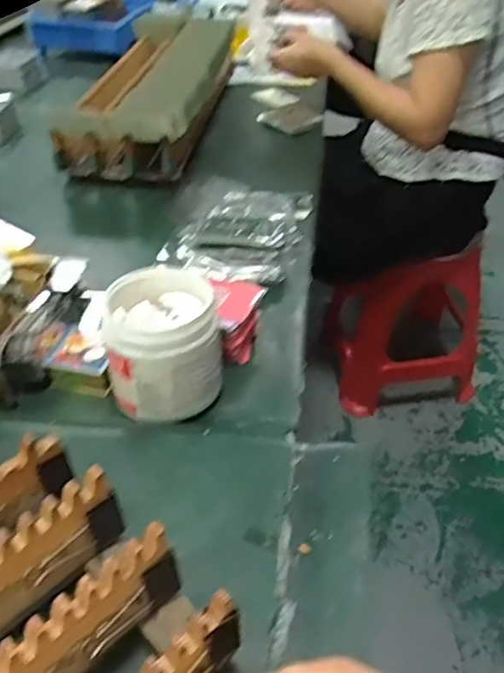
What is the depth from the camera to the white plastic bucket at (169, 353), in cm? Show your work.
Opposite edges: (162, 265), (162, 423)
Real size across the view ≈ 13.8 cm
Size in the image = 423 - 265 = 158 px
Focal length ≈ 590 px
Depth = focal length · real size / size in the image = 590 · 13.8 / 158 = 51.5 cm
